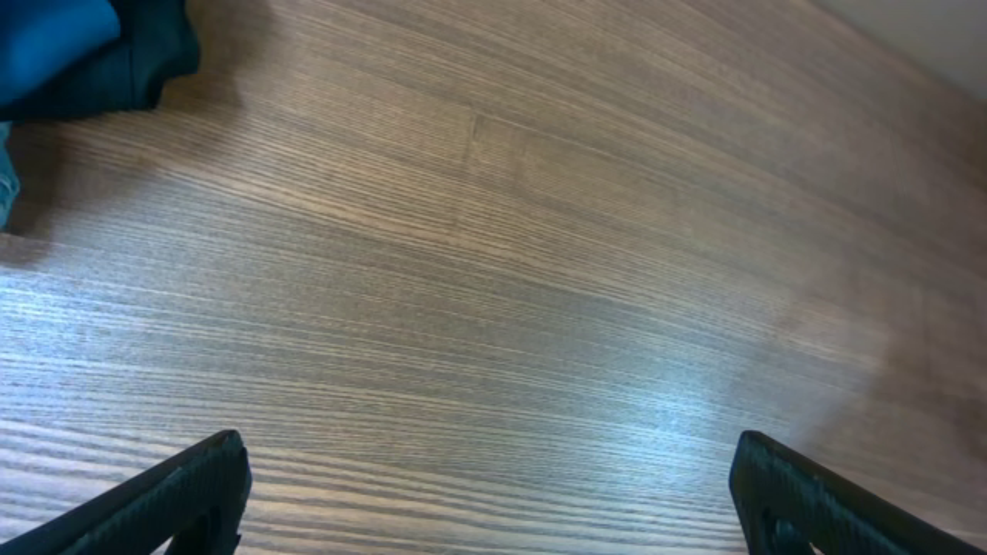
Question: Exercise: find the lateral displacement from the fingertips to the blue cloth located at column 53, row 30.
a: 0.16 metres left
b: 0.16 metres right
Answer: a

Question: Self-check: in my camera frame, up or down to aim at the blue cloth located at column 53, row 30?
a: down
b: up
Answer: b

Question: how far in front of the tool tip is the blue cloth located at column 53, row 30, along the approach
a: 0.07 metres
b: 0.13 metres
Answer: b

